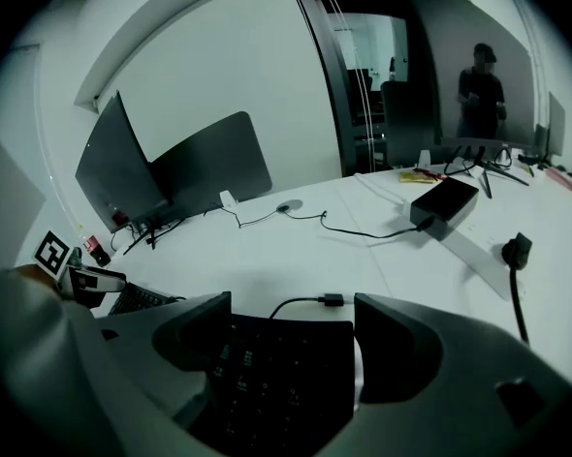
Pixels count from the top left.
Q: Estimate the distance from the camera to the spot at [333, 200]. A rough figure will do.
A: 32 cm
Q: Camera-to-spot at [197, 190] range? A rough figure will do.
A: 45 cm
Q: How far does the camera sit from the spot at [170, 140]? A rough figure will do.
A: 52 cm
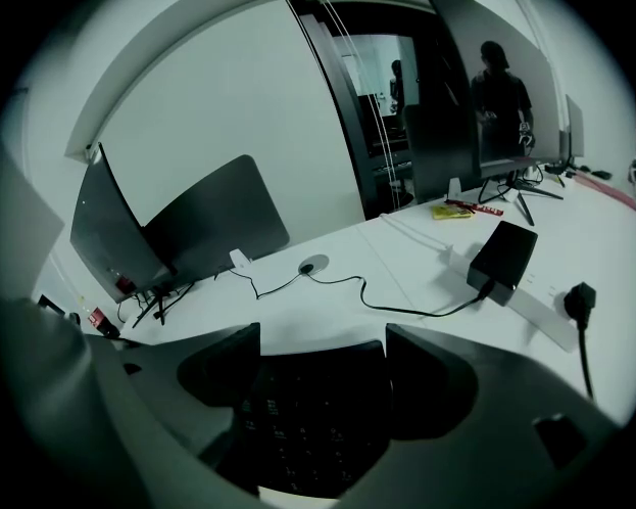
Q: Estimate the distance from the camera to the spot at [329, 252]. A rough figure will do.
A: 33 cm
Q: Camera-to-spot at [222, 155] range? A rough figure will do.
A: 44 cm
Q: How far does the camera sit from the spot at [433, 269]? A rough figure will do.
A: 20 cm
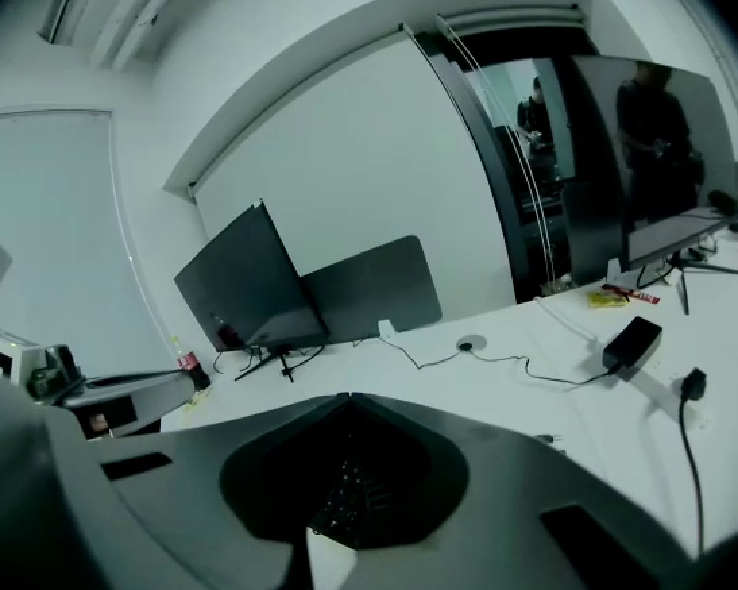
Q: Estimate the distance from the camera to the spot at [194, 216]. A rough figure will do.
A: 91 cm
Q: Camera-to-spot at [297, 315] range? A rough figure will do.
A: 50 cm
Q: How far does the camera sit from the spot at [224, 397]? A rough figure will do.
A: 55 cm
